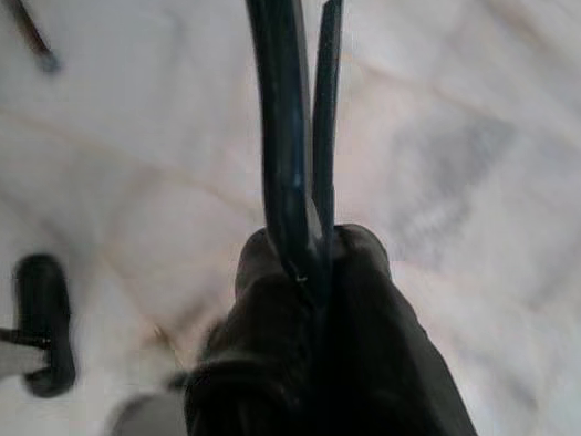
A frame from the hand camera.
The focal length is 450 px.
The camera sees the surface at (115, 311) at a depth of 62 centimetres.
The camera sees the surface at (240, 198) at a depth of 63 centimetres.
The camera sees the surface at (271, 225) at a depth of 6 centimetres.
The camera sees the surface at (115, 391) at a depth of 61 centimetres.
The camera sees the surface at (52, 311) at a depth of 60 centimetres.
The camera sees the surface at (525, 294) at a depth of 62 centimetres.
